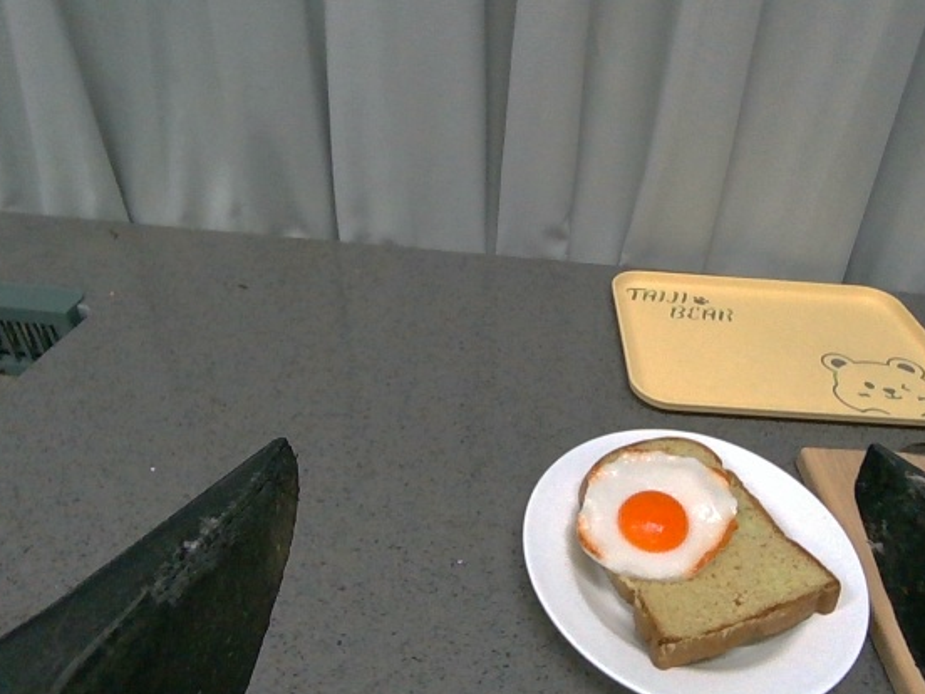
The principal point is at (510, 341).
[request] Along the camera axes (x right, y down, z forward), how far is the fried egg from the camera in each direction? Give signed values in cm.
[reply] (8.4, 9.7, 38.0)
